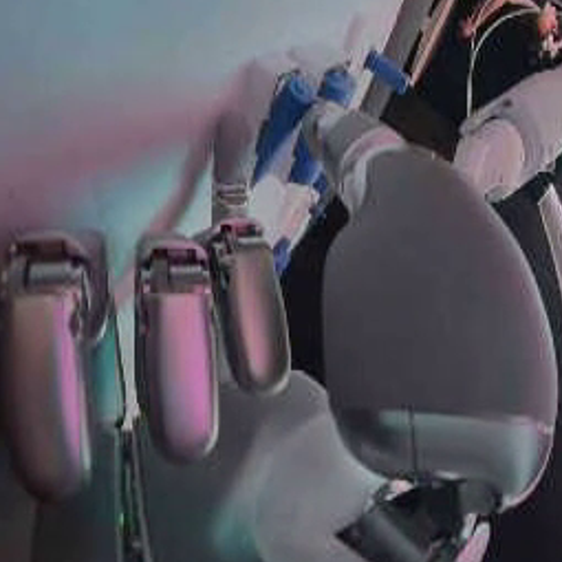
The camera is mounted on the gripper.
Camera distance of point (71, 170)?
[A] 14 cm
[B] 7 cm
[C] 64 cm
[D] 30 cm
=> B
distance from camera to point (375, 7)?
[A] 63 cm
[B] 113 cm
[C] 35 cm
[D] 20 cm
=> D
Along the viewing direction, how far away is point (217, 58)?
[A] 6 cm
[B] 9 cm
=> B
Report the depth value at point (243, 16).
[A] 9 cm
[B] 4 cm
[C] 6 cm
=> A
distance from camera to point (547, 254)?
[A] 194 cm
[B] 44 cm
[C] 410 cm
[D] 92 cm
=> A
Where along the depth axis is point (184, 206), counting from the camera?
[A] 8 cm
[B] 13 cm
=> B
What's the camera depth reading for point (230, 122)?
[A] 17 cm
[B] 8 cm
[C] 12 cm
=> C
